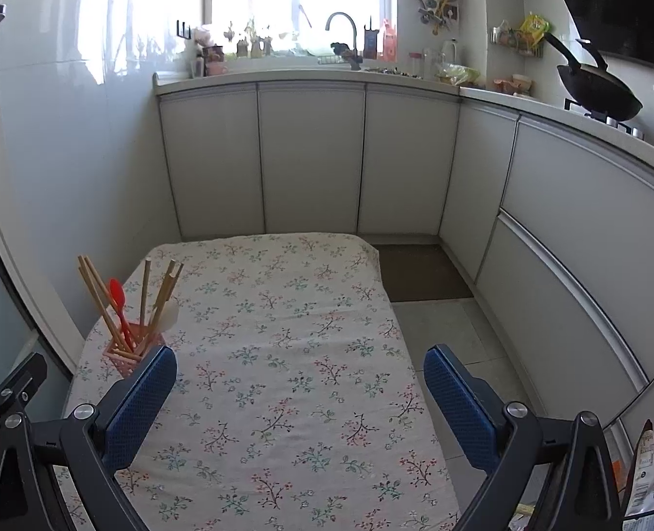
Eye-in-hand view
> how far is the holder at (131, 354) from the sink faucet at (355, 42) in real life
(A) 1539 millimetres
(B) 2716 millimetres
(A)
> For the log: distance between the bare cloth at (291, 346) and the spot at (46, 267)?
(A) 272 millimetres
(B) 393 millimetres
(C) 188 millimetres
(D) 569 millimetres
(D)
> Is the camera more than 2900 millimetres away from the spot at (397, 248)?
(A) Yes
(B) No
(B)
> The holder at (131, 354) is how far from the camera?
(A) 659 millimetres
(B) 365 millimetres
(B)
